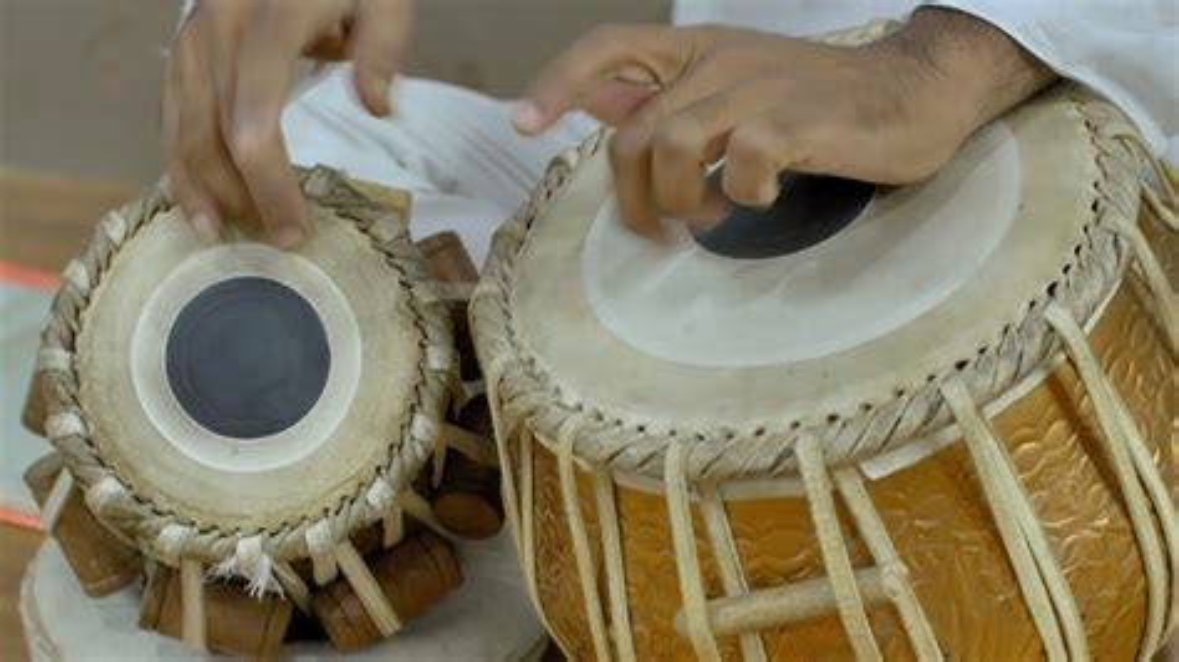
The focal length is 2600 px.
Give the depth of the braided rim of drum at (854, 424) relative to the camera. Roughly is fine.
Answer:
~94cm
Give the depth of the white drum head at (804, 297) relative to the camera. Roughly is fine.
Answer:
~99cm
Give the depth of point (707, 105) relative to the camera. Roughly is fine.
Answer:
~95cm
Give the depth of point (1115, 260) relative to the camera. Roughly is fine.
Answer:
~96cm
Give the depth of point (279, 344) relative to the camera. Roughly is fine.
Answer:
~110cm
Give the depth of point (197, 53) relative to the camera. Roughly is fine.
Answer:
~108cm
